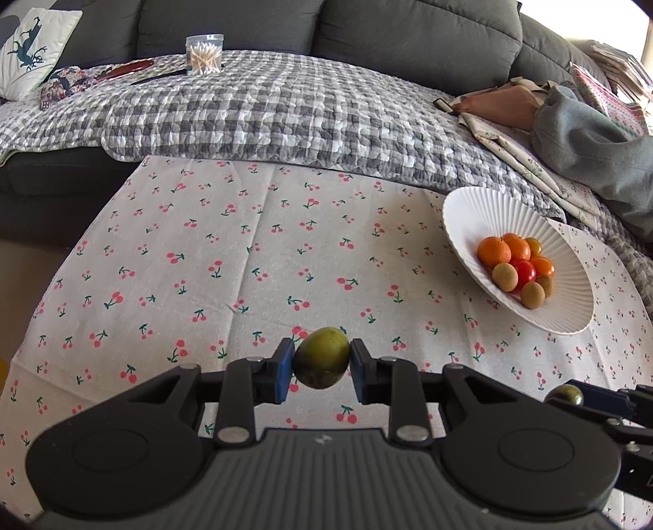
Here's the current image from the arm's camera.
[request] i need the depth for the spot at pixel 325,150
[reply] 0.353 m
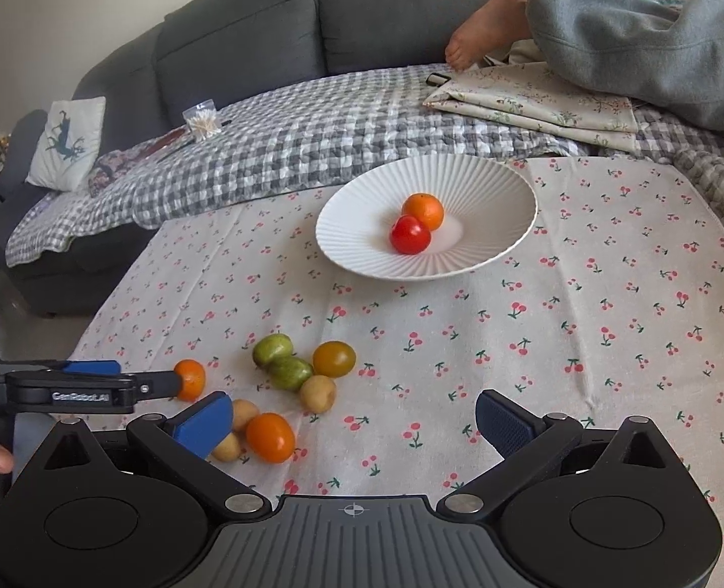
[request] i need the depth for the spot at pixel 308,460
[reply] 0.238 m
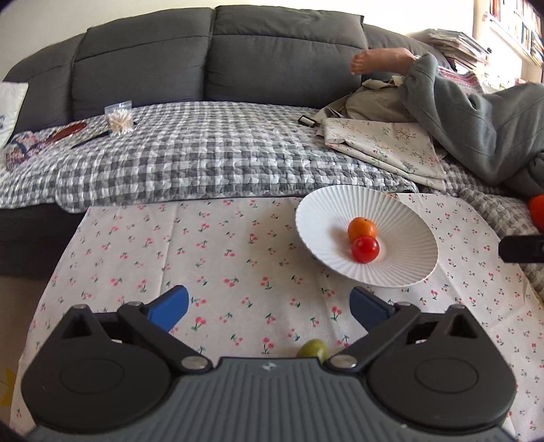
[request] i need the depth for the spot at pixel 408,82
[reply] 0.509 m
